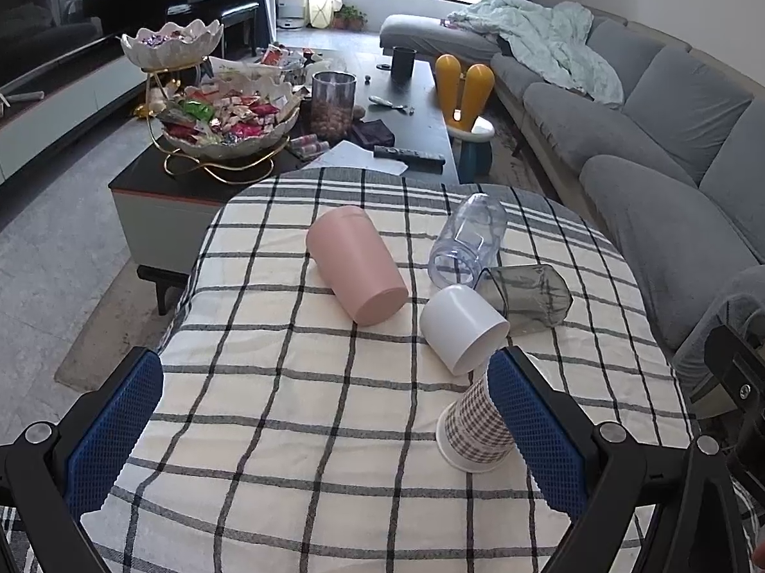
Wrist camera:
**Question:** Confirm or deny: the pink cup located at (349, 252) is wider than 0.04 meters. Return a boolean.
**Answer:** True

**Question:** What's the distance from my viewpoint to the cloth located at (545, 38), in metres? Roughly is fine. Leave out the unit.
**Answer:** 1.91

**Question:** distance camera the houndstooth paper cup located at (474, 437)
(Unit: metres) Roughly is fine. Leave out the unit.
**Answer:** 0.25

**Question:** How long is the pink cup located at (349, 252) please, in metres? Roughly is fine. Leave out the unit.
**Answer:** 0.12

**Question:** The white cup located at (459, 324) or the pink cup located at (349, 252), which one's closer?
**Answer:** white cup

